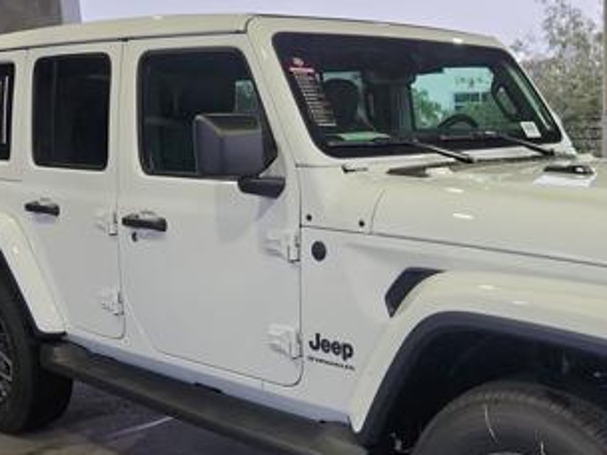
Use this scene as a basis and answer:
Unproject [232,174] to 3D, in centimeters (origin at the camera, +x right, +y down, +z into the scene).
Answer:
(-20, -15, 250)

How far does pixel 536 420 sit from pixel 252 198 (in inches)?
45.0

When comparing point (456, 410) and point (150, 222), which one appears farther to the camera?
point (150, 222)

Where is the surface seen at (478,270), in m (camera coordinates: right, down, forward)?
(0.43, 0.11, 2.11)

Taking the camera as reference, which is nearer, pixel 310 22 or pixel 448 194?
pixel 448 194

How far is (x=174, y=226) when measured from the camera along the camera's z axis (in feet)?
9.67

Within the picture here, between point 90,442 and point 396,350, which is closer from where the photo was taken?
point 396,350

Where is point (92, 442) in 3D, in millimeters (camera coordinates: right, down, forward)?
(-943, 973, 3954)

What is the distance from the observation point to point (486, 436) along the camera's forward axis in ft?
6.58

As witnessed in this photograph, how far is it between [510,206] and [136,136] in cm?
151

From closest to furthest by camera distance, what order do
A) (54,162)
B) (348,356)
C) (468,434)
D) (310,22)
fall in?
(468,434), (348,356), (310,22), (54,162)

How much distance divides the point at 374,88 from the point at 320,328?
0.90 meters

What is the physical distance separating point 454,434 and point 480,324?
30 centimetres

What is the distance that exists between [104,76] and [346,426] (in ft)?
5.25

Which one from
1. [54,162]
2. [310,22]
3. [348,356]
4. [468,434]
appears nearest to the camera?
[468,434]

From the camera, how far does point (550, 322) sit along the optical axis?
1.85m

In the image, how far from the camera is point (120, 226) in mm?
3184

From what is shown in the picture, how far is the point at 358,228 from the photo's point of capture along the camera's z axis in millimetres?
2384

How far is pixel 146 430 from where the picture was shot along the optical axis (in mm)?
4068

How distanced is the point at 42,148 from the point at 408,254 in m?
1.91

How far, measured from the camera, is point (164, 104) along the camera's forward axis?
3.10m

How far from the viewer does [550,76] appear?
14553mm

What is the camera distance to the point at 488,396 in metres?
2.04
